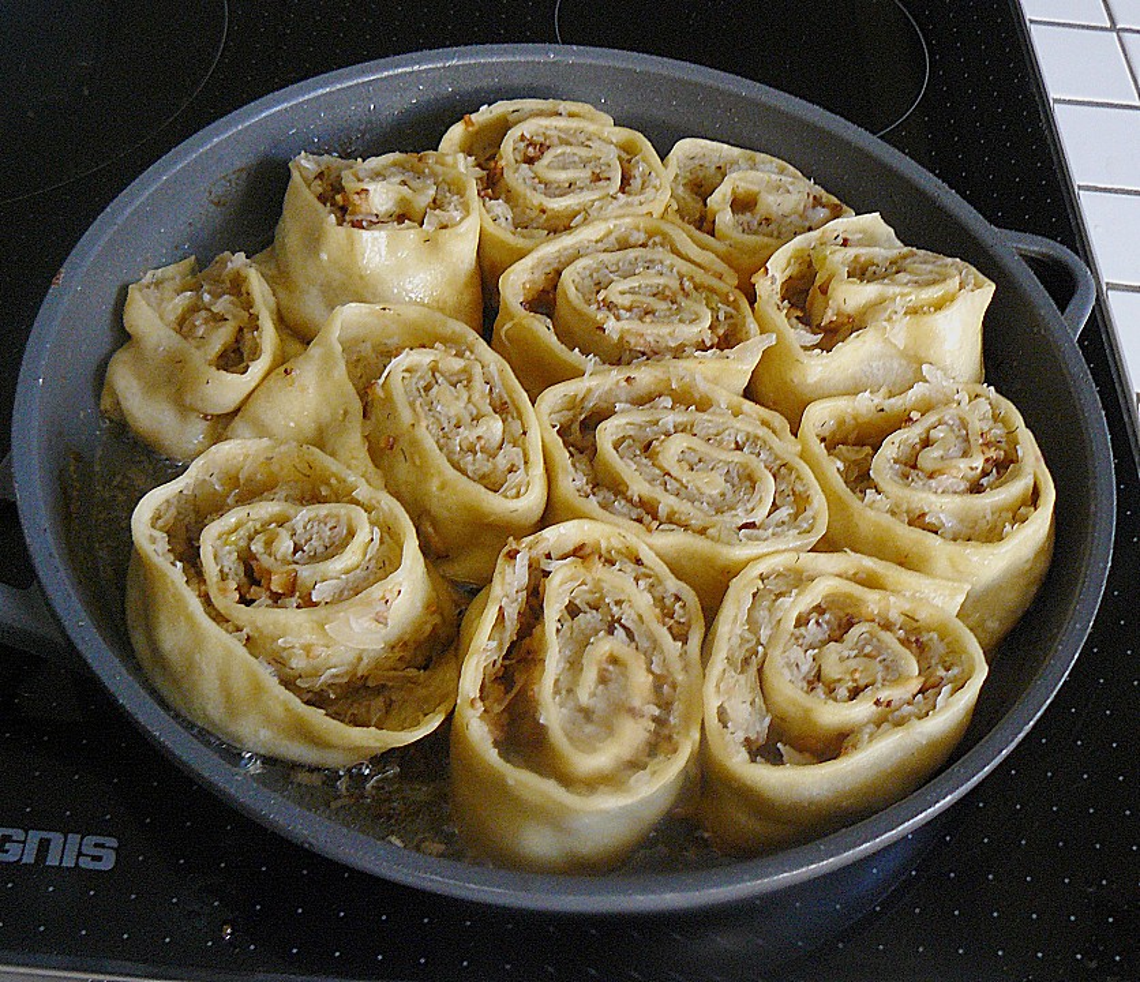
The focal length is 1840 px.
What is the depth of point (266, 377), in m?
0.497
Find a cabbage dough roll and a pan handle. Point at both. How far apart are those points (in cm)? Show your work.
Cabbage dough roll: at (574, 701), depth ≈ 43.8 cm
Pan handle: at (1065, 266), depth ≈ 54.7 cm
Gap across the image ≈ 18.7 cm
Depth gap = 54.7 - 43.8 = 10.9 cm
Distance = √(gap across the image² + depth gap²) = √(18.7² + 10.9²) = 21.6 cm
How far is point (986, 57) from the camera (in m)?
0.644
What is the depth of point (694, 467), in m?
0.477
